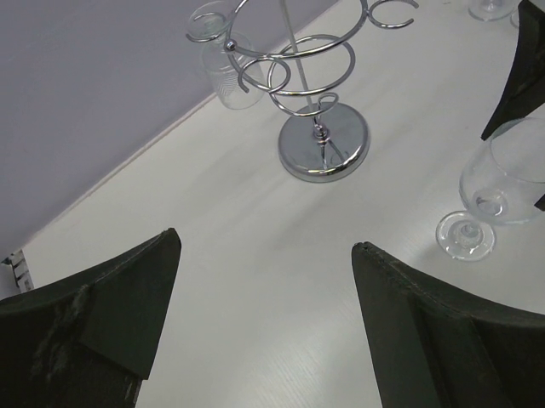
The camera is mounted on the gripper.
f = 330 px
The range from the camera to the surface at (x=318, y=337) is 42.3 cm.
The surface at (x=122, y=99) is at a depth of 56.6 cm.
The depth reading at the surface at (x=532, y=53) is 23.4 cm.
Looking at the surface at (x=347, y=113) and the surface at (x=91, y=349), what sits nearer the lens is the surface at (x=91, y=349).
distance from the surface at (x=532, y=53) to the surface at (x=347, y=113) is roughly 30.9 cm
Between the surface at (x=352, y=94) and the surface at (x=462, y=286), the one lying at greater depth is the surface at (x=352, y=94).
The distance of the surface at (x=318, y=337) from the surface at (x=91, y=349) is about 38.1 cm.
